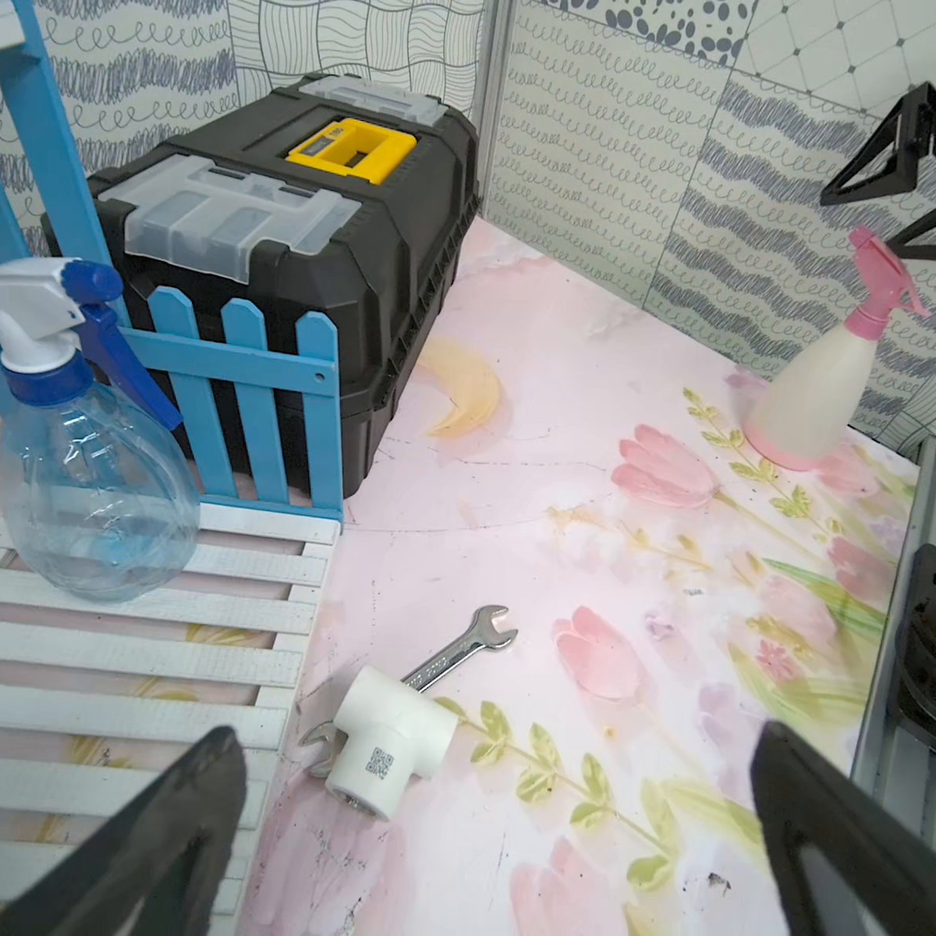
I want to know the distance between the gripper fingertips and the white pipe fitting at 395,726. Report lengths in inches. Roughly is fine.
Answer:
8 in
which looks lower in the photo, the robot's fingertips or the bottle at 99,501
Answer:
the robot's fingertips
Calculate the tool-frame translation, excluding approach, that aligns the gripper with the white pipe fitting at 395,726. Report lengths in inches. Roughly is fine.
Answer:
2 in to the left, 6 in down
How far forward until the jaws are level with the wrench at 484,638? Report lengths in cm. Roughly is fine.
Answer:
20 cm
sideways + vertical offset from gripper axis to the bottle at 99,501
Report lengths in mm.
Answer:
203 mm to the left, 53 mm down
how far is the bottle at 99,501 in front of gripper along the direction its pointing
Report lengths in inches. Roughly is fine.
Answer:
7 in
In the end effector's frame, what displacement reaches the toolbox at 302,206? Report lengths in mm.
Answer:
124 mm to the left, 70 mm up, 303 mm forward
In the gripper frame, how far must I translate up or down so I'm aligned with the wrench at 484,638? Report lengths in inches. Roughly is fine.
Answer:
7 in down
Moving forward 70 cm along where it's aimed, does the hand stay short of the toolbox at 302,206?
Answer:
nope
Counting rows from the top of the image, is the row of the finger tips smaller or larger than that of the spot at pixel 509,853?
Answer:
smaller
